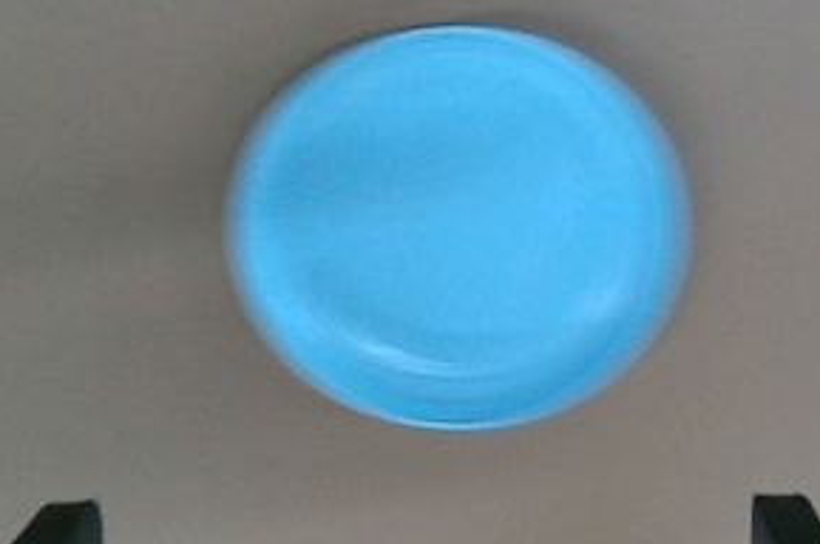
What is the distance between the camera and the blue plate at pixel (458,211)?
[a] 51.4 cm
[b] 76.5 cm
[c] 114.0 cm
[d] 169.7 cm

[a]

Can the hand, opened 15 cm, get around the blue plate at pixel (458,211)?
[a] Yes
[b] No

[b]

